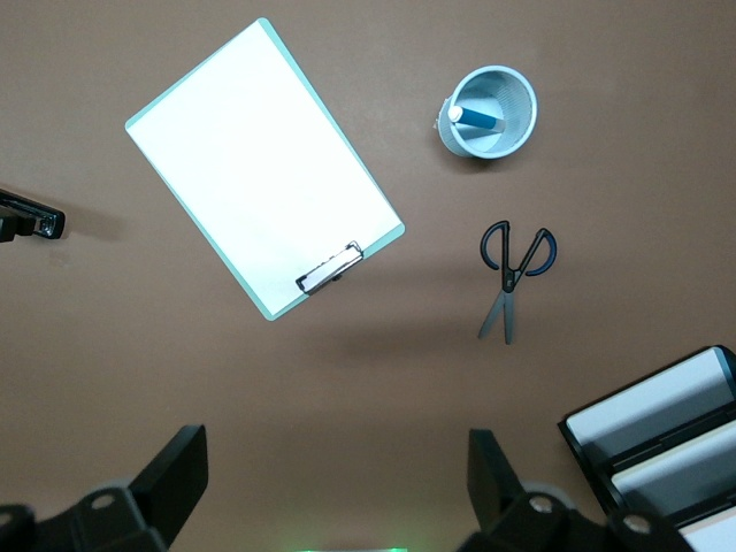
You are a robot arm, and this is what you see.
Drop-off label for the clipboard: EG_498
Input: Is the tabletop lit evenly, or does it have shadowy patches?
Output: It has soft shadowy patches.
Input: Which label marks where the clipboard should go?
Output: EG_498
Input: does the camera sit more than 60 centimeters from the blue marker at x=481, y=119
Answer in JSON.
Output: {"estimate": false}
Input: What distance is there between the blue marker at x=481, y=119 and the point at x=541, y=268? (Unit: centimeters) Answer in JSON.
Output: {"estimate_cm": 21.3}
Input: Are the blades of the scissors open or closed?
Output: The scissors' blades are slightly open.
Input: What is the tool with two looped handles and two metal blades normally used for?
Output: It is normally used for cutting things such as paper.
